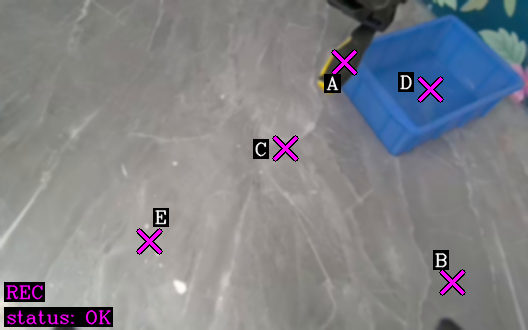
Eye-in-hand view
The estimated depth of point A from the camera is 28.6 centimeters.
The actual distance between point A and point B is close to 23.7 centimeters.
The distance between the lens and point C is 41.3 centimeters.
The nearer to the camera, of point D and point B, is point B.
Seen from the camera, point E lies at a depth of 33.5 centimeters.
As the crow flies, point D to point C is 23.1 centimeters.
